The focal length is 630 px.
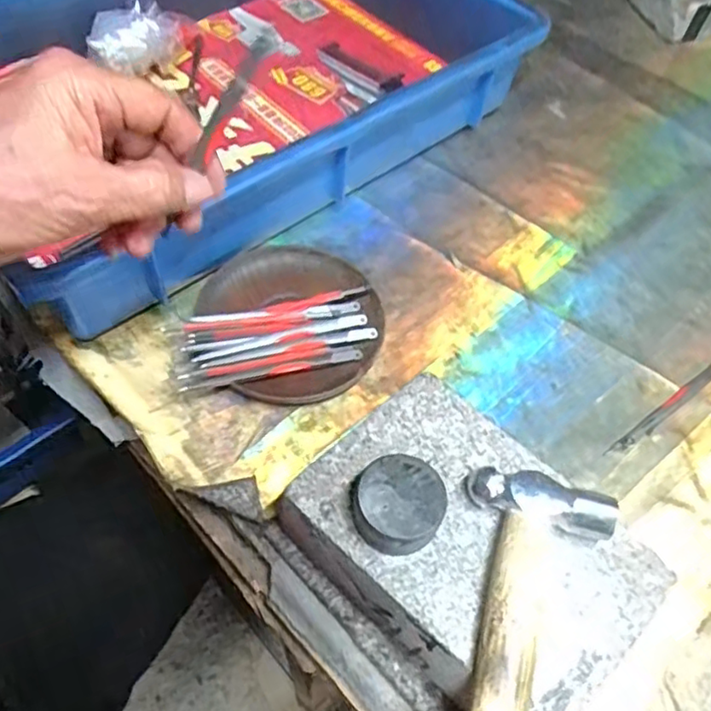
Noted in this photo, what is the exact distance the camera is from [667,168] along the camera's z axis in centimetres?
51.4

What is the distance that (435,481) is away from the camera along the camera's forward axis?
0.264 m

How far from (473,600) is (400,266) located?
247 mm

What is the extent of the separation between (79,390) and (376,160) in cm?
25.7

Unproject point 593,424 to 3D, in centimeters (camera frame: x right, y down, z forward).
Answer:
(14.2, 4.2, 37.5)

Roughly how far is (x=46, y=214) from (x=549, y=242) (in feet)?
1.129

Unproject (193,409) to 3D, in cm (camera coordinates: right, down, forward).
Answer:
(-9.4, 3.2, 36.5)

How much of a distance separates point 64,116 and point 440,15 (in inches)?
20.55

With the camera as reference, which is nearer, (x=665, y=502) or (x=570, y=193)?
(x=665, y=502)

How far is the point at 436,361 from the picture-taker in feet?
1.291

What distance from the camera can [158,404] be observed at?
36.2 centimetres

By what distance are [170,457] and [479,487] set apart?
0.167 meters

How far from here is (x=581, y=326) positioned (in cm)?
41.9

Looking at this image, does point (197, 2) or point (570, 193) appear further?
point (197, 2)

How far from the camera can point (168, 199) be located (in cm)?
26.1

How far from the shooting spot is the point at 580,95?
57.1 cm

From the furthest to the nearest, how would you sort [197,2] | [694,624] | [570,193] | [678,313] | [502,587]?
[197,2] → [570,193] → [678,313] → [694,624] → [502,587]

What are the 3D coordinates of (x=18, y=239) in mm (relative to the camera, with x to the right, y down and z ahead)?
(-126, -43, 234)

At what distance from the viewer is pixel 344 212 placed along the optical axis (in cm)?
46.1

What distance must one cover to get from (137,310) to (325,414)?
0.135 metres

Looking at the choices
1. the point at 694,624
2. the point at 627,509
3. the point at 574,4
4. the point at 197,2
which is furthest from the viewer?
the point at 574,4

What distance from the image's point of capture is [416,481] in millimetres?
264

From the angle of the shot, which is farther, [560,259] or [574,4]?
[574,4]
